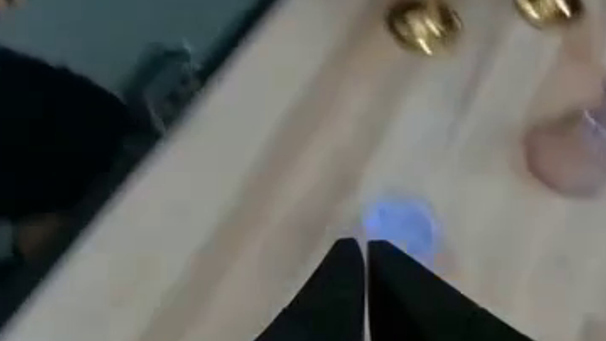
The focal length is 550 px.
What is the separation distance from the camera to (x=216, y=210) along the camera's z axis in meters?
0.386

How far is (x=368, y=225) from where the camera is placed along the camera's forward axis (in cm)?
34.8

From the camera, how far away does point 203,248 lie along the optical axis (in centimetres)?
37.1

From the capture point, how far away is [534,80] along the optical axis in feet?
1.523

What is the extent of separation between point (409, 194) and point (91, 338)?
0.231m

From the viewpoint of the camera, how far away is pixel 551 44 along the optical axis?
48.6 cm

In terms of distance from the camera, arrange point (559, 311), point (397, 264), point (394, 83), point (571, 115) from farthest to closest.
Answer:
point (394, 83)
point (571, 115)
point (559, 311)
point (397, 264)

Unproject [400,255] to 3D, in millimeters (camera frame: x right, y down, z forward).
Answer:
(17, 15, 97)

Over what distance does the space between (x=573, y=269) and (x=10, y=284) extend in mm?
374

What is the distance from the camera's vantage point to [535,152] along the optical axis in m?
0.415

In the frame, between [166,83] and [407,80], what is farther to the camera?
[407,80]

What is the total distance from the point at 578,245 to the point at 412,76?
0.184 m

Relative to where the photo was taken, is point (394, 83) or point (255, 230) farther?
point (394, 83)

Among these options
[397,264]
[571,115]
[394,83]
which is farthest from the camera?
[394,83]

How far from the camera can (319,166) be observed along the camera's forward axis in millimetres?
409

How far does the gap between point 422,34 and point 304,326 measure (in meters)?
0.438

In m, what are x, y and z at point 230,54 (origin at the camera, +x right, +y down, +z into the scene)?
(-0.059, -0.095, 0.457)

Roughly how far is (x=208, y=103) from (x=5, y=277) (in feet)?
0.600

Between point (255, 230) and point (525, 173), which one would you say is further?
point (525, 173)

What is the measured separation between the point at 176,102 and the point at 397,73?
0.597 feet

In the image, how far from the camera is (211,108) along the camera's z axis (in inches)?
16.84

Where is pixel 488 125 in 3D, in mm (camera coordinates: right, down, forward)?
(149, -36, 437)

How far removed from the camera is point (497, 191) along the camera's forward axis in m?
0.407
